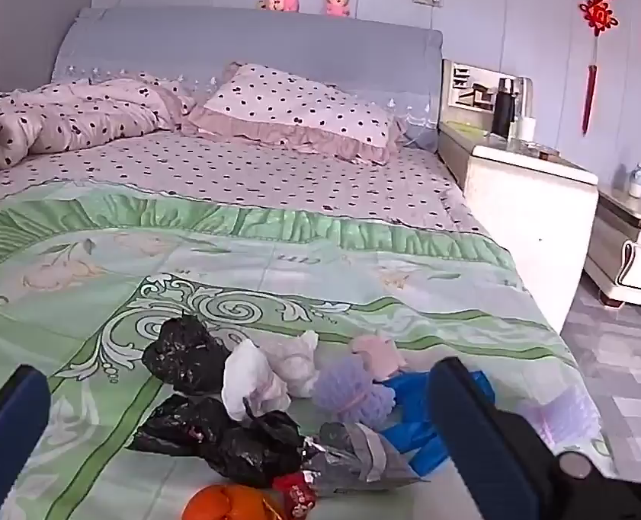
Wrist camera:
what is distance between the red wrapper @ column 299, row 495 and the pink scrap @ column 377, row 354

approximately 18.2cm

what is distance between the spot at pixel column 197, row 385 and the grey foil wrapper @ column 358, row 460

approximately 15.0cm

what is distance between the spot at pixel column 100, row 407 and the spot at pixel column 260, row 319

approximately 22.9cm

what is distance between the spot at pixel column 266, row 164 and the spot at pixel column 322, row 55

approximately 88.7cm

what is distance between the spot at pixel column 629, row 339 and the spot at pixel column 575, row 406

approximately 171.5cm

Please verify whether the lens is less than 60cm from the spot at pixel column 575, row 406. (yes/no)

yes

